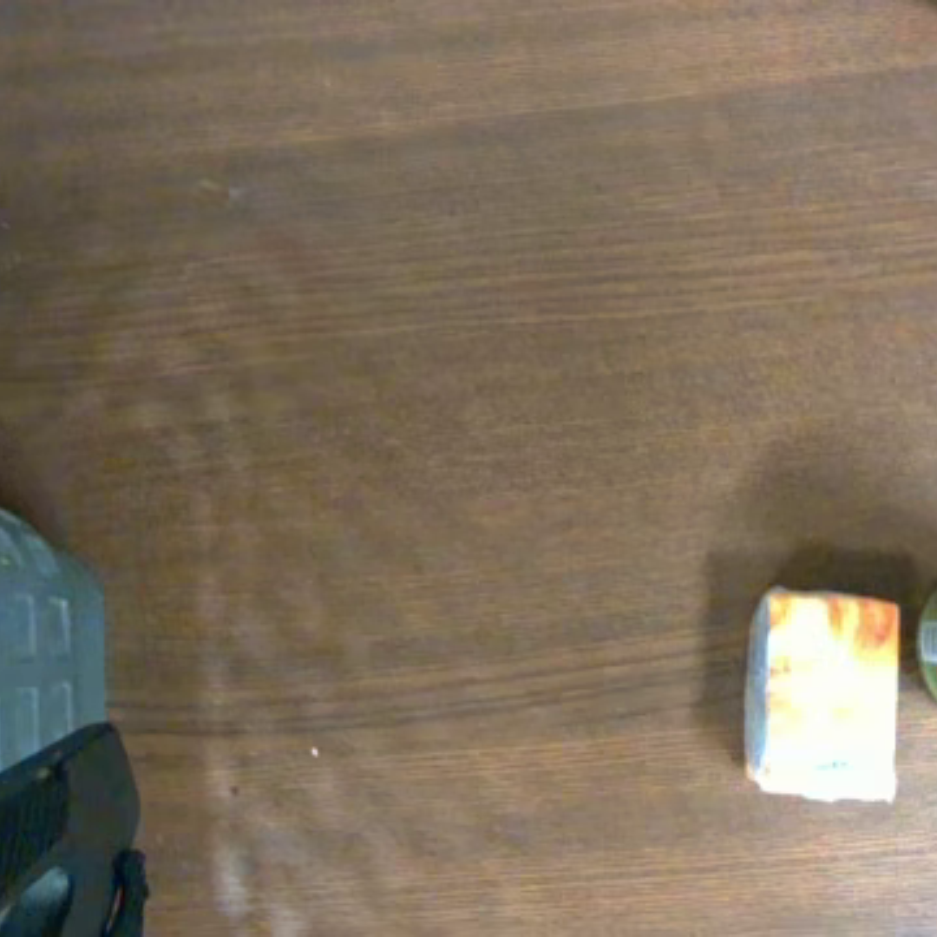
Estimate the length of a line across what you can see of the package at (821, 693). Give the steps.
Real size ~ 7.5 cm
Edges: (818, 797), (824, 594)
Size in pixels = sqrt((824 - 818)**2 + (797 - 594)**2) = 203 px
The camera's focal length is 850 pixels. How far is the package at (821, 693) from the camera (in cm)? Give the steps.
Distance = focal length * real size / size in pixels = 850 * 7.5 / 203 = 31.4 cm
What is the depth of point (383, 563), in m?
0.365
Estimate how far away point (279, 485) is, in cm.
37.3
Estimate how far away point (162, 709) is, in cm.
35.8
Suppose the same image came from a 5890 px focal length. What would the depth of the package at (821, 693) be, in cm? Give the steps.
Distance = focal length * real size / size in pixels = 5890 * 7.5 / 203 = 217.6 cm
